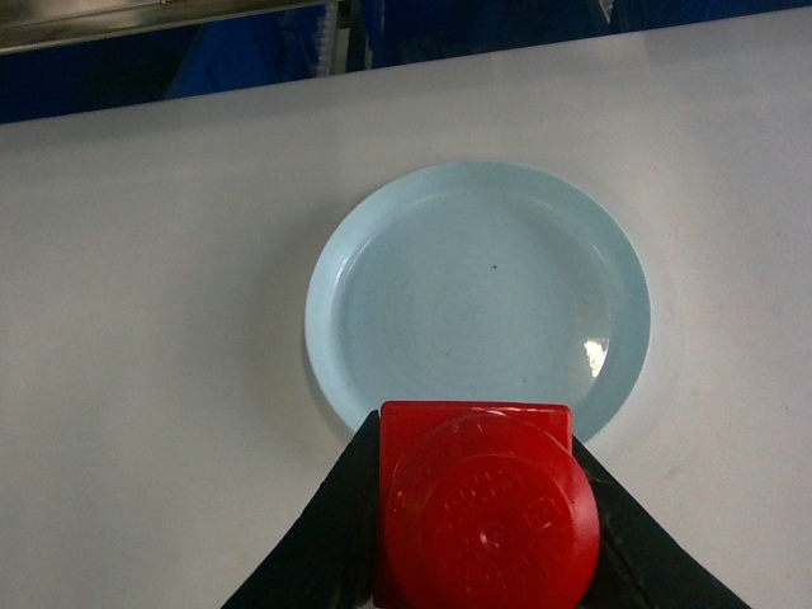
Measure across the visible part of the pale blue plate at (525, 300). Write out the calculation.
True size ≈ 18.7 cm
Edge pixels: (307, 292), (650, 305)
Apparent size = sqrt((650 - 307)^2 + (305 - 292)^2) = 343 px
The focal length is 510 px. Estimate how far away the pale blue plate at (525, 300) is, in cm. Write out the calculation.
Distance = focal length * true size / apparent size = 510 * 18.7 / 343 = 27.8 cm
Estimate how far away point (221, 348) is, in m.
0.299
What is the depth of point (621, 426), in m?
0.255
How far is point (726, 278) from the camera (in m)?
0.281
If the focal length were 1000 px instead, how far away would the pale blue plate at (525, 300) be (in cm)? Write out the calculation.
Distance = focal length * true size / apparent size = 1000 * 18.7 / 343 = 54.5 cm
